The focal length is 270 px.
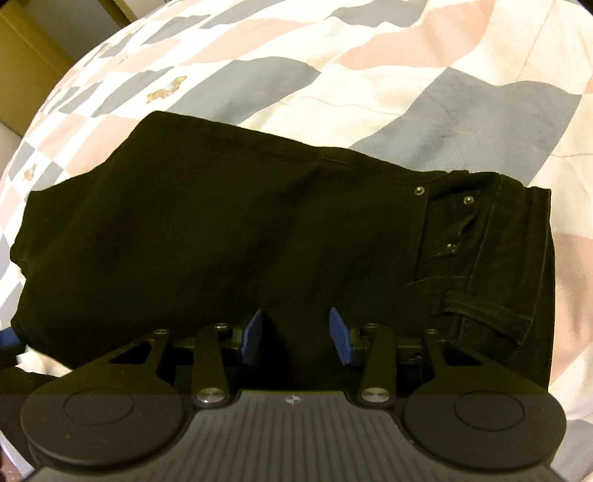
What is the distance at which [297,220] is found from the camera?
0.160 metres

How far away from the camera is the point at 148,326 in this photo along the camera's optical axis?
0.141 m

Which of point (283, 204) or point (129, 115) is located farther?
point (129, 115)

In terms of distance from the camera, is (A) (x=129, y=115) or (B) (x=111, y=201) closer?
(B) (x=111, y=201)

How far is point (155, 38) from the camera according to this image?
1.495 ft

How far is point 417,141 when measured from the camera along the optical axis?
0.635 ft

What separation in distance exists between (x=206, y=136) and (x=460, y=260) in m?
0.183

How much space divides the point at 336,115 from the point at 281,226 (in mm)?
134

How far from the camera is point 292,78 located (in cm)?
26.0

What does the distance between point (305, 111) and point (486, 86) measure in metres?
0.176

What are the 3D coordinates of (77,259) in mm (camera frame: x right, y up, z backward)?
(-151, -5, -151)

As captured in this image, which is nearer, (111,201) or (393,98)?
(111,201)

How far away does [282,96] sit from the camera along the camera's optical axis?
10.02 inches

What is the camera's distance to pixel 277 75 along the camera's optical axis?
0.882 ft

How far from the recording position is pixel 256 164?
0.172 meters

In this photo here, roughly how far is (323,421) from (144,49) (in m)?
0.736

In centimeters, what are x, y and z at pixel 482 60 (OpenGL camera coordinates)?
(17.8, 18.0, -16.4)
